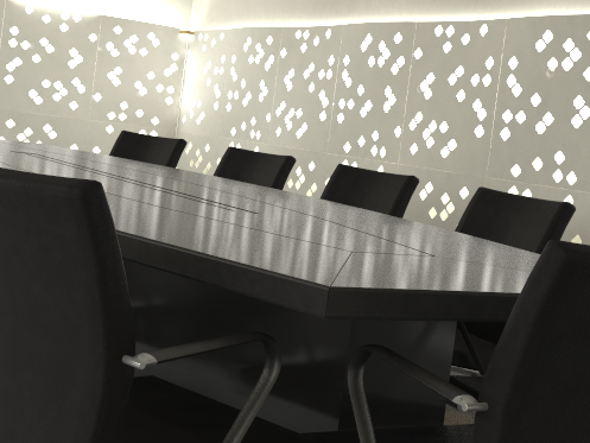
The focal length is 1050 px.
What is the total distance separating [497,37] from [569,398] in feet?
10.4

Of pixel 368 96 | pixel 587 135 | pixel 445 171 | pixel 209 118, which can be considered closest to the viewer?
pixel 587 135

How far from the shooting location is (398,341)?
1.77 meters

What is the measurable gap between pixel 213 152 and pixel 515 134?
101 inches

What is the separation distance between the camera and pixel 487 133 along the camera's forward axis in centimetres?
429

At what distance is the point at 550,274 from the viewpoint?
1.21 meters

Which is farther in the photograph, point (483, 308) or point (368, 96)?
point (368, 96)

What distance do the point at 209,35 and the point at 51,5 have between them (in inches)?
38.6

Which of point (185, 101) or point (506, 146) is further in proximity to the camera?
point (185, 101)

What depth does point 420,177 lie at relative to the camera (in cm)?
461

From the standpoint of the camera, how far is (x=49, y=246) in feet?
4.22

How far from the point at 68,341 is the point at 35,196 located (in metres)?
0.19

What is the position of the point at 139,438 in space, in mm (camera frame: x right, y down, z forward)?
(-219, 304, 1505)

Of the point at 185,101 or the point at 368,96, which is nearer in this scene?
the point at 368,96

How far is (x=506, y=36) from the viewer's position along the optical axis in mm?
4224

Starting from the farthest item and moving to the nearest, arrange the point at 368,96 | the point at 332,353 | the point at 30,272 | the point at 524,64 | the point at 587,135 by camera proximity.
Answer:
the point at 368,96, the point at 524,64, the point at 587,135, the point at 332,353, the point at 30,272

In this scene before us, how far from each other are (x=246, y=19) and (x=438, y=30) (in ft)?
6.02

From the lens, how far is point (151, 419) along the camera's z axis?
5.24 feet

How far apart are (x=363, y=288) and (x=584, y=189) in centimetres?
269

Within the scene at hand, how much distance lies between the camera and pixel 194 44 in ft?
21.9

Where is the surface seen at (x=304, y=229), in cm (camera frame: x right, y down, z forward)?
(2, 2, 204)

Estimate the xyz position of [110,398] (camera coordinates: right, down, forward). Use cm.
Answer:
(-22, 21, 130)

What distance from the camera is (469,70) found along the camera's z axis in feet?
14.5
